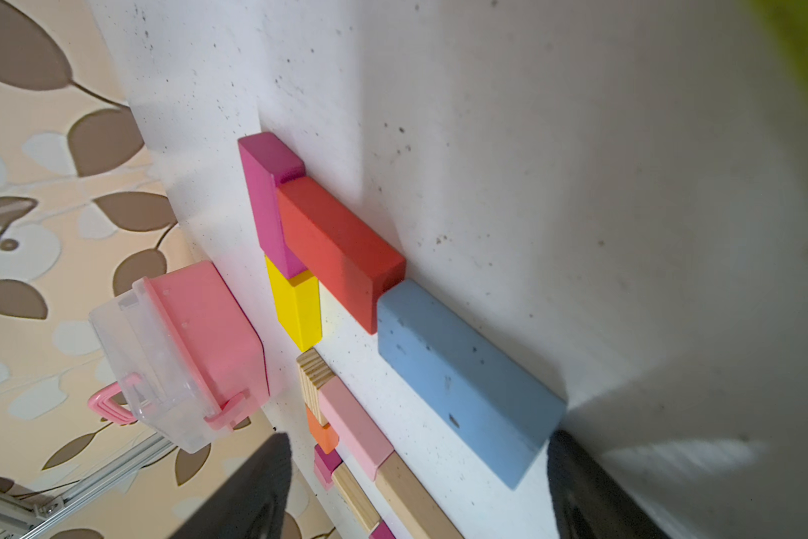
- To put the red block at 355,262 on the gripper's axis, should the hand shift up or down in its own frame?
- In the gripper frame, the vertical direction toward the red block at 355,262 is up.
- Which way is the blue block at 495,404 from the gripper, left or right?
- It's right for the blue block at 495,404.
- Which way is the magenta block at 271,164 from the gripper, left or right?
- It's left for the magenta block at 271,164.
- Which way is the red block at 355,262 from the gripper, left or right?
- It's left for the red block at 355,262.
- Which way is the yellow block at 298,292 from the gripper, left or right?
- It's left for the yellow block at 298,292.
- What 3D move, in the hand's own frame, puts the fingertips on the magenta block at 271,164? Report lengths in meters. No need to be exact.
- Shift 0.06 meters left, 0.06 meters up and 0.07 meters forward.
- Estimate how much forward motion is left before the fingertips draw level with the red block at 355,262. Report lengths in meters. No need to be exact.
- Looks like 0.04 meters.
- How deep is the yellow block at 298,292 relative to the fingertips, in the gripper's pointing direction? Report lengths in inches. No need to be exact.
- Around 4 inches forward.
